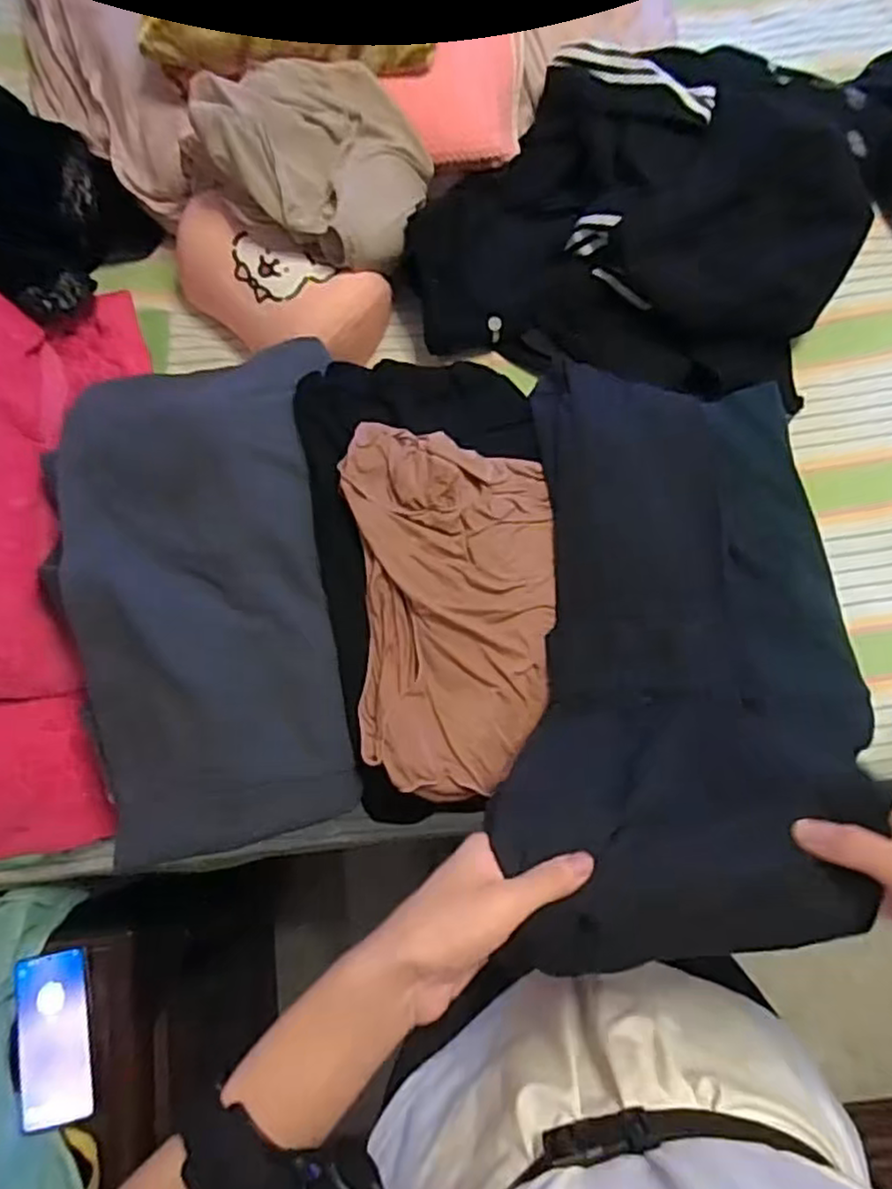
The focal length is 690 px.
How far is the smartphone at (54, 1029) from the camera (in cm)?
70.1
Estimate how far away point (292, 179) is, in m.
0.744
